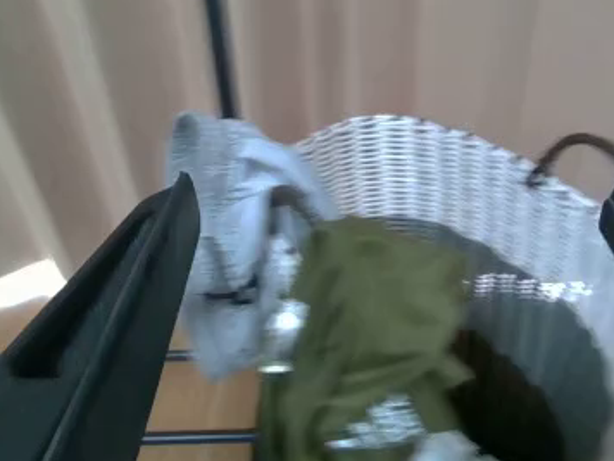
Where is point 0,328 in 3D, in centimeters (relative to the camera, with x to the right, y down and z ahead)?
(-53.2, 17.2, 103.3)

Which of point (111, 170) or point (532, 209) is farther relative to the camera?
point (111, 170)

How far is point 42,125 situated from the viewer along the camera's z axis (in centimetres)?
94.2

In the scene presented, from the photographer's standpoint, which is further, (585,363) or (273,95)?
(273,95)

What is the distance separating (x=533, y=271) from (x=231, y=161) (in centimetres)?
40.5

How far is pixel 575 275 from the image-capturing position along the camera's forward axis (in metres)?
0.61

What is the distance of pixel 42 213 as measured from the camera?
1079 millimetres

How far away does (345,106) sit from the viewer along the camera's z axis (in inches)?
36.89

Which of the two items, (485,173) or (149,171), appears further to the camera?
(149,171)

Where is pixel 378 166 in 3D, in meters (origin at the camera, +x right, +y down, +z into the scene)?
(0.100, -0.088, 0.776)

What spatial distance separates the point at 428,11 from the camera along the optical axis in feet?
2.80

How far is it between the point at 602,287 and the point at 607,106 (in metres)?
0.40

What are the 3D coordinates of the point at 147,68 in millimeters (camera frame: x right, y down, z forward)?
(-245, -250, 894)

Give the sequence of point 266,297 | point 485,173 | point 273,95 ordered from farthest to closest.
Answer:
point 273,95, point 485,173, point 266,297

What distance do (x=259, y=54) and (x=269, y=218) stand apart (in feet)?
1.60

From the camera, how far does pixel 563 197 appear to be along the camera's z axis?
23.79 inches

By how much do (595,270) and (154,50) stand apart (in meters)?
0.69

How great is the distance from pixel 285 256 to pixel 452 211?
34.7 centimetres

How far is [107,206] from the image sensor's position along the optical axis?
1.06 metres

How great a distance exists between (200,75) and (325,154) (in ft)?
0.89

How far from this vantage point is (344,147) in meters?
0.78

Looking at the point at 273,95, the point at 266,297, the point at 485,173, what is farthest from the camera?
the point at 273,95

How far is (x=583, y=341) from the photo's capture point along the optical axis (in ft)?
1.95
